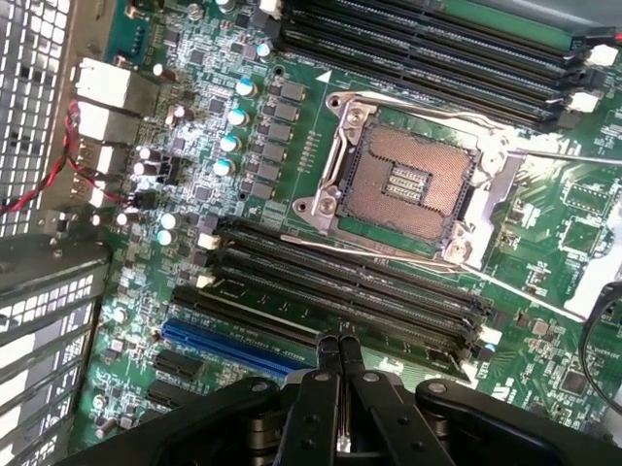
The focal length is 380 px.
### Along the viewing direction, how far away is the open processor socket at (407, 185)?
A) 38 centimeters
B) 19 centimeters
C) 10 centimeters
B) 19 centimeters

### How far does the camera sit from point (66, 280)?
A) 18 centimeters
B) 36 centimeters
A) 18 centimeters

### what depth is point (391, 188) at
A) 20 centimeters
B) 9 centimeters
A) 20 centimeters

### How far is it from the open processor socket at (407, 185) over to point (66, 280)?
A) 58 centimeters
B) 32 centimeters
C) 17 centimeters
C) 17 centimeters

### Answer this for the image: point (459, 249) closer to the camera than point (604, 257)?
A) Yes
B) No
B) No

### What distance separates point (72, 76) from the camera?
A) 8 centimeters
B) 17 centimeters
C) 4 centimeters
B) 17 centimeters

